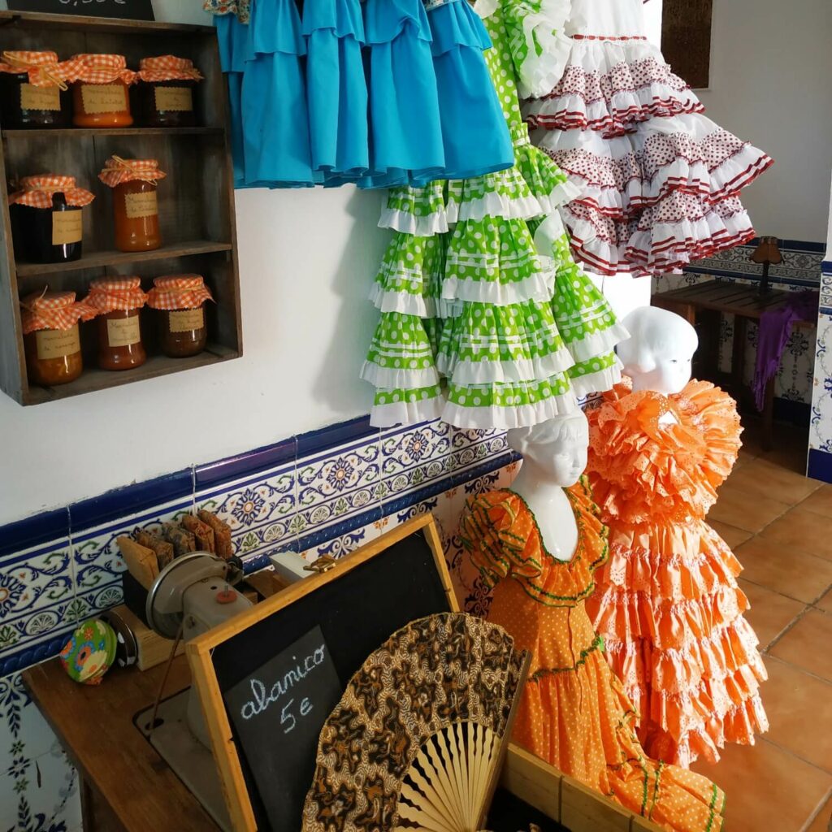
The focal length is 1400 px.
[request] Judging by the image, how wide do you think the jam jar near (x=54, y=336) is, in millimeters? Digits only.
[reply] 71
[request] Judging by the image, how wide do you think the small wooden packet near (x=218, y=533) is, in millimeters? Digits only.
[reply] 28
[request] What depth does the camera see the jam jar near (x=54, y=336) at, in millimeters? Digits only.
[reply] 1748
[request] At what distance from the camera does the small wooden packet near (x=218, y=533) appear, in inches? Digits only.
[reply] 78.4
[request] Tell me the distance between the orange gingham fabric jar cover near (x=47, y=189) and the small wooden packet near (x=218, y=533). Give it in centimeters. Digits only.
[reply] 55.1
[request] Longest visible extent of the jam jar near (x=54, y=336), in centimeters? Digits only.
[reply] 11.8
